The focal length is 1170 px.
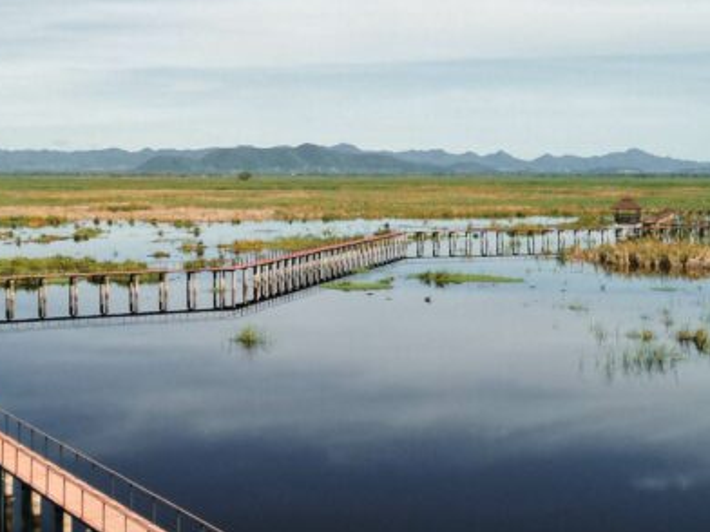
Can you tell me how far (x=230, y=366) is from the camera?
143 feet

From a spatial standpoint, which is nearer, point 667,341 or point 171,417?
point 171,417

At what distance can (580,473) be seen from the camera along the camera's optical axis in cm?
2983

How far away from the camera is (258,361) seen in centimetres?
4466

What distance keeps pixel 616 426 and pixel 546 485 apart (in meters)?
6.74

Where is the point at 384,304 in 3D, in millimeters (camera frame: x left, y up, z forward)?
(-1489, -2037, 61179)

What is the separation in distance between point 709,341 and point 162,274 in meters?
27.7

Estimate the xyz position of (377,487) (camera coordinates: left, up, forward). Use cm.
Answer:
(-51, -530, 2814)

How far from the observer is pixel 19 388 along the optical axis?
128ft

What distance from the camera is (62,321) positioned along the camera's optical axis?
178 feet

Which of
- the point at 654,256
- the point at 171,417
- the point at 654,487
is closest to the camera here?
the point at 654,487

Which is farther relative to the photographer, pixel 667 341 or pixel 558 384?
pixel 667 341

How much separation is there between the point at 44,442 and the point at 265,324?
23.0m

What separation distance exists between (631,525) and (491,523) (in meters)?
2.98

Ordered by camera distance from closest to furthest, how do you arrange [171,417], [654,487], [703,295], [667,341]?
[654,487]
[171,417]
[667,341]
[703,295]

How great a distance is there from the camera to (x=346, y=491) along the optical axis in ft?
91.2

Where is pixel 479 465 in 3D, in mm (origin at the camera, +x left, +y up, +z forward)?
(-3120, -5104, 30224)

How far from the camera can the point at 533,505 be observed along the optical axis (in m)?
27.1

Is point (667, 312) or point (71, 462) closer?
point (71, 462)

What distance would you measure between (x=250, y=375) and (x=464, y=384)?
7587mm

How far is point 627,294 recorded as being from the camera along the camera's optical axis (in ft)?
211

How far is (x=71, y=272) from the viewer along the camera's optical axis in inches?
2716

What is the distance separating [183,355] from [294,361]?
4.59 metres
